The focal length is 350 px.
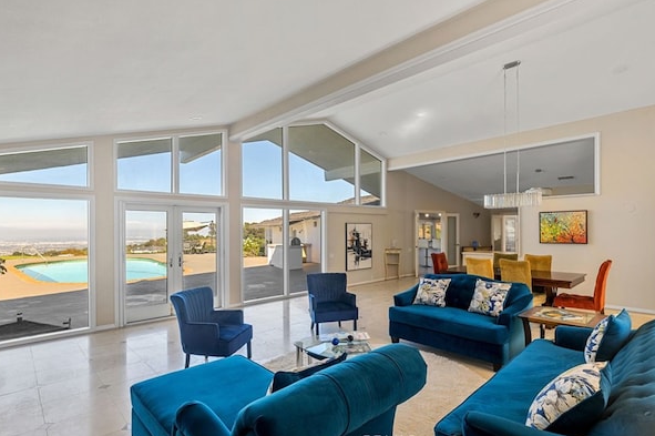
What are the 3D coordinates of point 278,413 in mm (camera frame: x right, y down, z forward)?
(-171, 683, 1242)

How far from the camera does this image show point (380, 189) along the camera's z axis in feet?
32.3

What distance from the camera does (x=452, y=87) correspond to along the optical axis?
6.09 metres

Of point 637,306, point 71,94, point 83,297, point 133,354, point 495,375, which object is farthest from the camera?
point 637,306

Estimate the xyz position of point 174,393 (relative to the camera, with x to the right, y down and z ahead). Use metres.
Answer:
(-0.95, 1.09, 2.21)

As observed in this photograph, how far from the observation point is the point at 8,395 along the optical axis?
3247mm

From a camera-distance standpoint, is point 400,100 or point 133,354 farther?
point 400,100

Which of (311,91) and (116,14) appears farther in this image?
(311,91)

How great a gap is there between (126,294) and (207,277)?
137cm

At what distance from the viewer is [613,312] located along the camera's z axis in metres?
6.27

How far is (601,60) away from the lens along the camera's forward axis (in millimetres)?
5051

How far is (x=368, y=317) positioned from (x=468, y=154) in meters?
4.70

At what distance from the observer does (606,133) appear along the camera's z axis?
258 inches

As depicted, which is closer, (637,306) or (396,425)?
(396,425)

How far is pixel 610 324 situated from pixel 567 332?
2.34 feet

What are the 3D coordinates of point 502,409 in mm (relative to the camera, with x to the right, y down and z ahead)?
(1009, 1105, 2048)

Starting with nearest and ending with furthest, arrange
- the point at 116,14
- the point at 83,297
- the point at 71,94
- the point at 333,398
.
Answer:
the point at 333,398 → the point at 116,14 → the point at 71,94 → the point at 83,297

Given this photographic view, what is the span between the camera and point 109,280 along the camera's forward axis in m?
5.33

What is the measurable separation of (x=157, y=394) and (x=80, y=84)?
2597 millimetres

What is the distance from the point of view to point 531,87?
5.90 m

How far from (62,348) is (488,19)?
237 inches

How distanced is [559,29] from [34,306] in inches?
301

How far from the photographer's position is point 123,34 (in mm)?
2381
